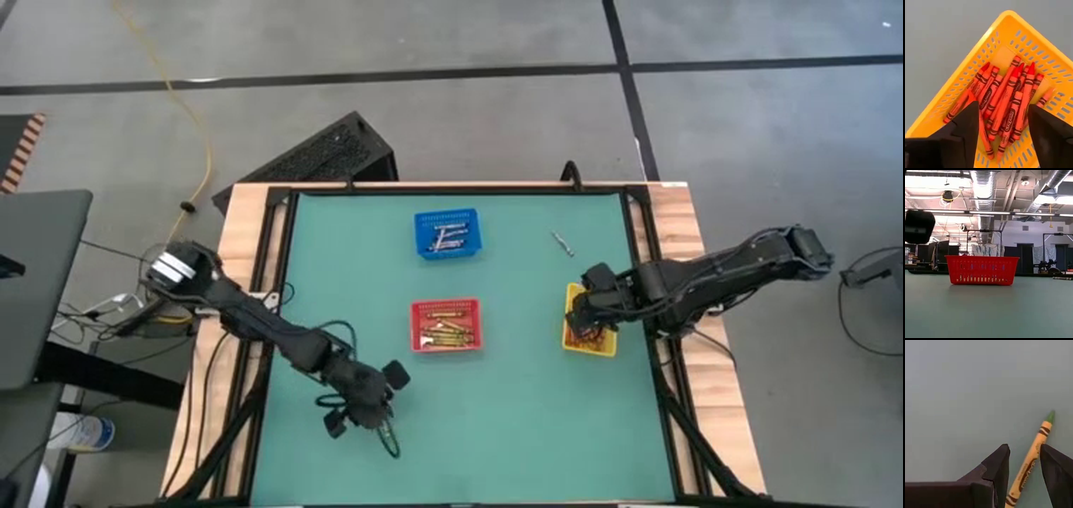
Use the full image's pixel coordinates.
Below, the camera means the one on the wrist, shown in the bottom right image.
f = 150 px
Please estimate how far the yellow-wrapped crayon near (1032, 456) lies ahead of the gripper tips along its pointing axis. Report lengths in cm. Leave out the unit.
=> 1.7
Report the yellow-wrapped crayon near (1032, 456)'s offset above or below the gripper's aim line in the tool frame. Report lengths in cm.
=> down: 1.4
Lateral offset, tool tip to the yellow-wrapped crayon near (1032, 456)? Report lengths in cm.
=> right: 0.8
